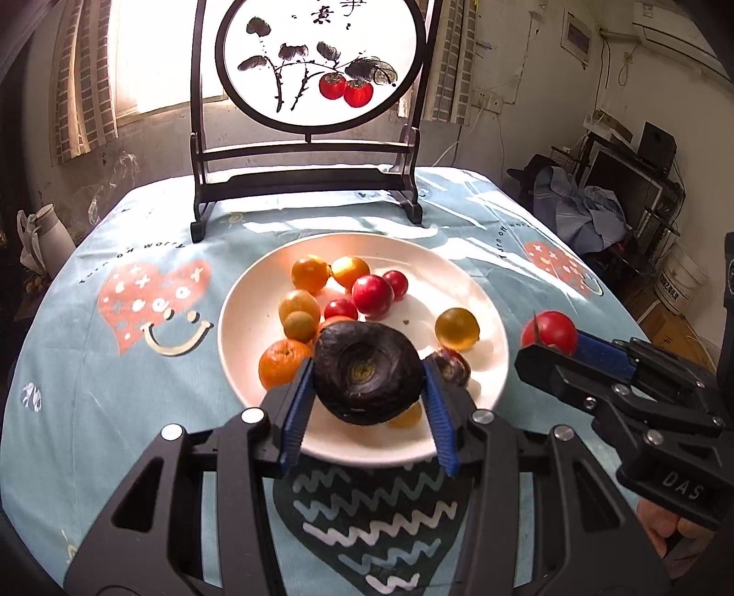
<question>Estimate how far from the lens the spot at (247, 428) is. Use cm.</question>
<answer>6.9</answer>
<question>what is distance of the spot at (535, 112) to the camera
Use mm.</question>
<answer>995</answer>
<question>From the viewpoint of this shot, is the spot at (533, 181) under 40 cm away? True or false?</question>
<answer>false</answer>
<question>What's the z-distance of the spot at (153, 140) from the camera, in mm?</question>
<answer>699</answer>
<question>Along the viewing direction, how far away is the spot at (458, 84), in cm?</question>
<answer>75.2</answer>
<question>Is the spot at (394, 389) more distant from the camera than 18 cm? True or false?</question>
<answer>false</answer>
